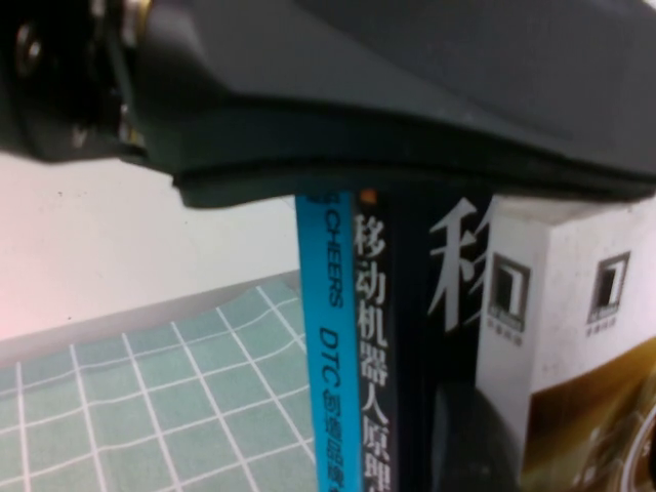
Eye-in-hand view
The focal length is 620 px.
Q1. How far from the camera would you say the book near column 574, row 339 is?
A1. 9.5 cm

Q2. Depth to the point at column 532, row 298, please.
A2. 9.0 cm

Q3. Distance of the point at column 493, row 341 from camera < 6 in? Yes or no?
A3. yes

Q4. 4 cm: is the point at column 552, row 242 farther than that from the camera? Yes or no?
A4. yes

